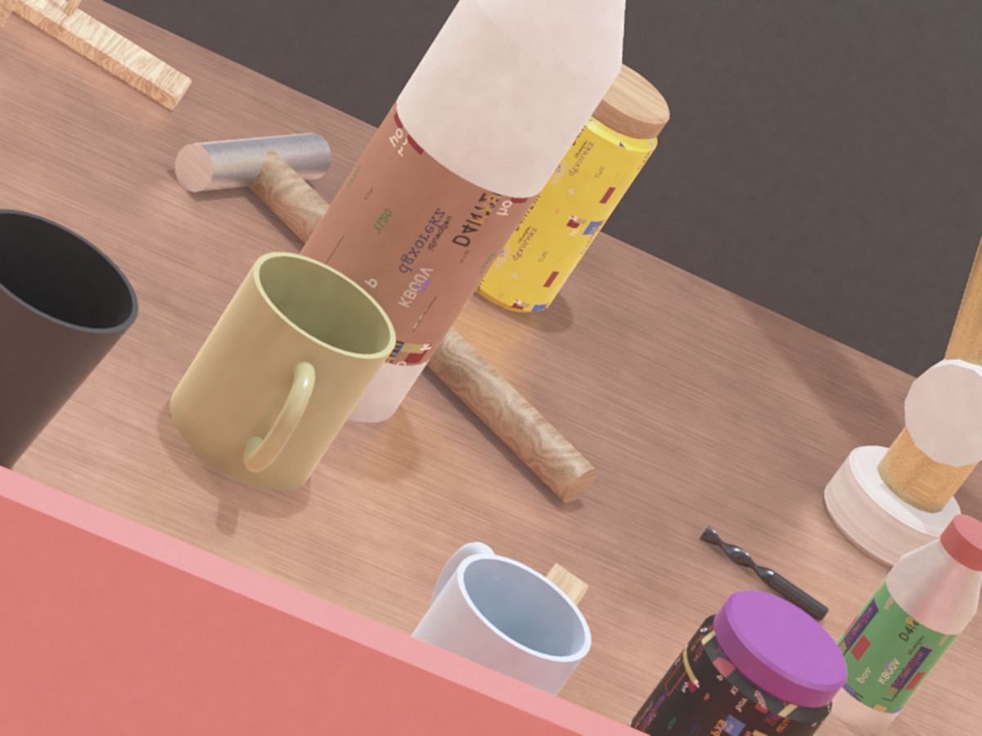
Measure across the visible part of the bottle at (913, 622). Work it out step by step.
Real size ≈ 4.8 cm
Endpoints: (874, 593), (948, 649)
Size in pixels = √((948 - 874)² + (649 - 593)²) = 93 px
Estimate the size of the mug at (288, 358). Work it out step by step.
Real size ≈ 11.9 cm
Endpoints: (217, 468), (343, 275)
Size in pixels = √((343 - 217)² + (468 - 275)²) = 230 px
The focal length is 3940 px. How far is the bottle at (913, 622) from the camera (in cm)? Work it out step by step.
Distance = focal length × real size / size in pixels = 3940 × 4.8 / 93 = 203.4 cm
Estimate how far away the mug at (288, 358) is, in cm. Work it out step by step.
Distance = focal length × real size / size in pixels = 3940 × 11.9 / 230 = 203.9 cm
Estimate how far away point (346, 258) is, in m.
2.03
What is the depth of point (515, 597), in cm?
188.5
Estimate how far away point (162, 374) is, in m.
2.00
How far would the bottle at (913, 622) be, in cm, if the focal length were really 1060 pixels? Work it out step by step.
Distance = focal length × real size / size in pixels = 1060 × 4.8 / 93 = 54.7 cm
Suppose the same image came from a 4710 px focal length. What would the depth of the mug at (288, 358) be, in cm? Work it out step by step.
Distance = focal length × real size / size in pixels = 4710 × 11.9 / 230 = 243.7 cm
